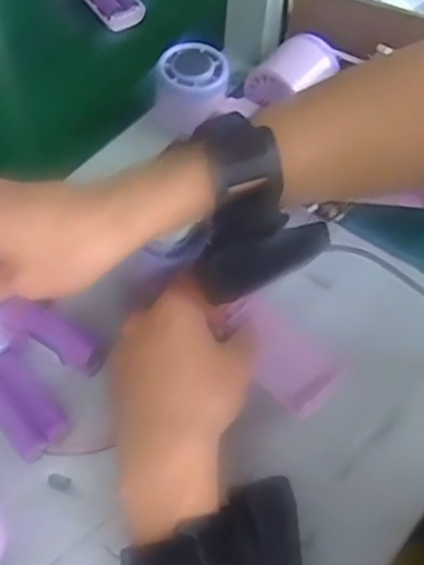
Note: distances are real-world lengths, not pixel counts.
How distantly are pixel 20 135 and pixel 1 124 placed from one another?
3.5 cm

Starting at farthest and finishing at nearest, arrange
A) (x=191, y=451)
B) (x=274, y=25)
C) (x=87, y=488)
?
(x=274, y=25) > (x=87, y=488) > (x=191, y=451)

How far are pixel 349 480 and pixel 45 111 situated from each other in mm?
734

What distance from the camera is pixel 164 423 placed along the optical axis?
0.29 m

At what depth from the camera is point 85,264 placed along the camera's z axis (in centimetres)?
32.1

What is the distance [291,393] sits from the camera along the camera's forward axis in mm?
388

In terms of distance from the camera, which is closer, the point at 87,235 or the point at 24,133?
the point at 87,235

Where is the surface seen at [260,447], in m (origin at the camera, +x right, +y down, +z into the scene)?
(0.027, 0.097, 0.361)

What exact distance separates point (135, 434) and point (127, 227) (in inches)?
4.19

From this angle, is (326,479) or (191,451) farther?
(326,479)

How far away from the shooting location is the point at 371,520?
0.35m

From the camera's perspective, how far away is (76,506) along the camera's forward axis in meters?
0.34

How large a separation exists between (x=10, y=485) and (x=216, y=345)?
0.481 ft

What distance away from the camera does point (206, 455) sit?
11.10 inches

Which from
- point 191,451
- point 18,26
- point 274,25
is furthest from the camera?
point 18,26

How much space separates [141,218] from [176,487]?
5.33 inches

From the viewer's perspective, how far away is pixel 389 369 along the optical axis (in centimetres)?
40.9

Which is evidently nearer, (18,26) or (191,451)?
(191,451)

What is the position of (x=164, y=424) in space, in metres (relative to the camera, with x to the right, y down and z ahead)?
(-0.023, 0.067, 0.285)

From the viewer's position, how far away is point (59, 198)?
12.66 inches

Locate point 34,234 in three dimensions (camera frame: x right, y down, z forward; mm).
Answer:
(-93, -24, 317)

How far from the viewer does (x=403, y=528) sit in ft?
1.14

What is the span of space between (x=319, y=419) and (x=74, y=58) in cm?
67.6
